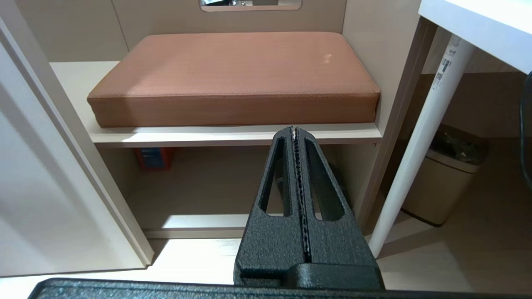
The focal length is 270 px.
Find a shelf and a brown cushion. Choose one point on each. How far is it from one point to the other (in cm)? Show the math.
Shelf: at (233, 134), depth ≈ 63.4 cm
Brown cushion: at (237, 74), depth ≈ 66.9 cm
Difference across the image ≈ 15.3 cm
Depth difference = 66.9 - 63.4 = 3.5 cm
Total distance = sqrt(difference across the image^2 + depth difference^2) = sqrt(15.3^2 + 3.5^2) = 15.7 cm
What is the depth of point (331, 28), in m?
0.94
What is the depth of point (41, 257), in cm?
75.3
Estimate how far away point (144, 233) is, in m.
0.87
